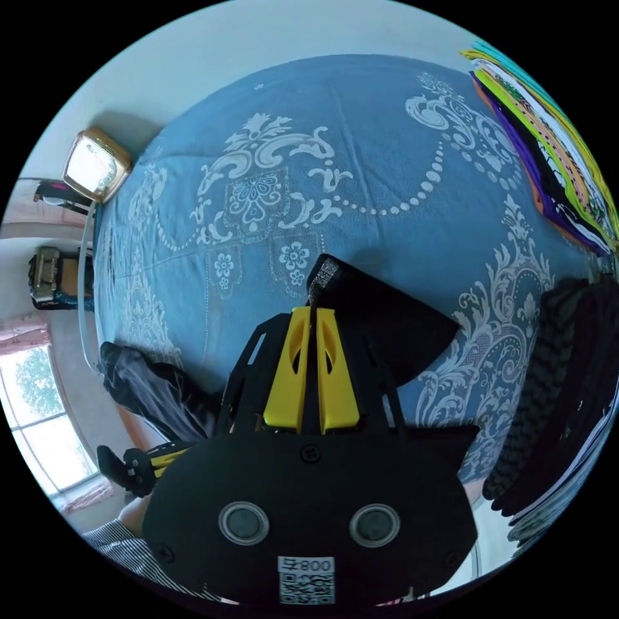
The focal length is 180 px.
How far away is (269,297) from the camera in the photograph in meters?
0.279

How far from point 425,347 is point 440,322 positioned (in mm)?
41

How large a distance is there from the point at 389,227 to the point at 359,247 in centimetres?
5.2

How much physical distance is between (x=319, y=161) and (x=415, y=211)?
0.566 feet

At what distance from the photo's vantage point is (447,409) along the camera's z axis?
0.220 meters

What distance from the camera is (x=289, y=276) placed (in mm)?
267

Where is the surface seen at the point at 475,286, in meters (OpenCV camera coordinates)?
(0.236, -0.041, 0.199)

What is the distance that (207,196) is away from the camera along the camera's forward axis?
295mm

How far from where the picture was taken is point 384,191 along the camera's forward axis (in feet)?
0.720

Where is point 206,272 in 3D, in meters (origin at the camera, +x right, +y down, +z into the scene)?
(-0.204, -0.082, 0.309)

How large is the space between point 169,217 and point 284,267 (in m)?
0.367

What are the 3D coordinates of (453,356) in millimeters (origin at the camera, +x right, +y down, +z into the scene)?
(207, 62, 216)

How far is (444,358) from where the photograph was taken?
0.219m

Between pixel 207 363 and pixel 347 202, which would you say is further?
pixel 207 363

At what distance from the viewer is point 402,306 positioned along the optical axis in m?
0.223

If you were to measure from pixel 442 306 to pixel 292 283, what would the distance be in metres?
0.221

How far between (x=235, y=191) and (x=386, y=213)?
0.272 meters

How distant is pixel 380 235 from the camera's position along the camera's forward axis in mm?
229

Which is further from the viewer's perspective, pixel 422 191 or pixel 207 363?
pixel 207 363

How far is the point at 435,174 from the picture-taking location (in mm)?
193

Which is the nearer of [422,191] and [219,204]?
[422,191]
